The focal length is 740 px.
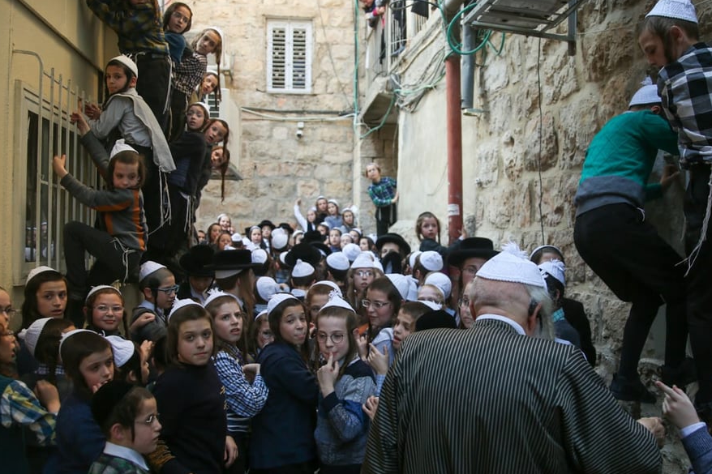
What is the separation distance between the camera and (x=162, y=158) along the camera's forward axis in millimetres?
5473

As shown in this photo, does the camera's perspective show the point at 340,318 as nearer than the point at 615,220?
No

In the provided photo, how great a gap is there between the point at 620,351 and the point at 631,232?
99 cm

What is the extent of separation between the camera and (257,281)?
6.44m

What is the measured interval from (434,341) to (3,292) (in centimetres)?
237

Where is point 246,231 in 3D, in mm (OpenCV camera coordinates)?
(-2044, -102, 13944)

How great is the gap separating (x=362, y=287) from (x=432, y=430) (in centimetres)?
385

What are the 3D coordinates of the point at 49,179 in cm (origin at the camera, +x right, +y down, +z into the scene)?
(-201, -38, 497)

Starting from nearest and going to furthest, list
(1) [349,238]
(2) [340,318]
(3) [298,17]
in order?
1. (2) [340,318]
2. (1) [349,238]
3. (3) [298,17]

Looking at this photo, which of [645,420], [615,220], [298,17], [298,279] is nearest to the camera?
[645,420]

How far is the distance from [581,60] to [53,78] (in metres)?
3.36

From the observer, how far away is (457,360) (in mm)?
2141

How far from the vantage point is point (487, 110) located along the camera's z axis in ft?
20.7

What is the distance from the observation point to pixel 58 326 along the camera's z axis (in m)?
3.62

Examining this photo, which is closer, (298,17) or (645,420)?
(645,420)

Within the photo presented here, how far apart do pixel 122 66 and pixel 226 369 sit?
2.58 metres

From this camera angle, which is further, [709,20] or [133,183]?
[133,183]

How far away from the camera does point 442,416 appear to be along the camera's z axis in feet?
7.00

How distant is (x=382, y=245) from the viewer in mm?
8058

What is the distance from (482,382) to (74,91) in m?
4.35

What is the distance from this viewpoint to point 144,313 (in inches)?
181

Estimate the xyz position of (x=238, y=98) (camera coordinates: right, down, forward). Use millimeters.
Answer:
(-2513, -2974, 16163)

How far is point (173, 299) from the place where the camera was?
507 cm
